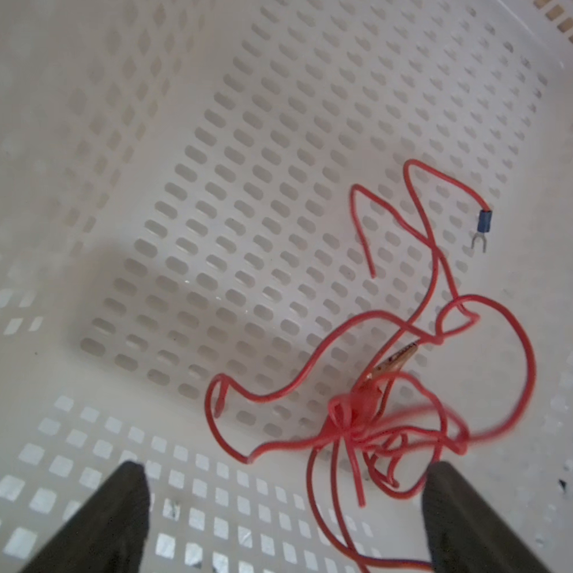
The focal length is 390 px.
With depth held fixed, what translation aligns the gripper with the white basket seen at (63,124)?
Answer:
Left 2.6 inches and up 2.8 inches.
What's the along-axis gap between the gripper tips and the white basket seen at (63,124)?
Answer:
2.5 inches.
